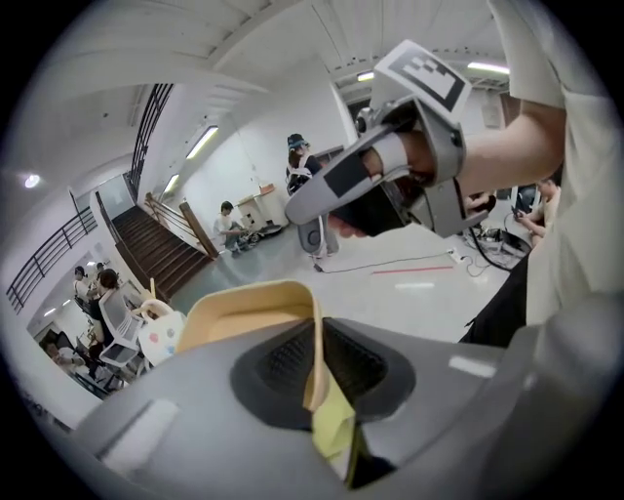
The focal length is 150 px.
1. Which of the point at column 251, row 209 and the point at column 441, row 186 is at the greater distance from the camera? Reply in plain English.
The point at column 251, row 209 lies farther out.
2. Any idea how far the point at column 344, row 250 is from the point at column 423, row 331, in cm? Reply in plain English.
I'd say 130cm.
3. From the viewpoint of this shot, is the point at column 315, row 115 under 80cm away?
no
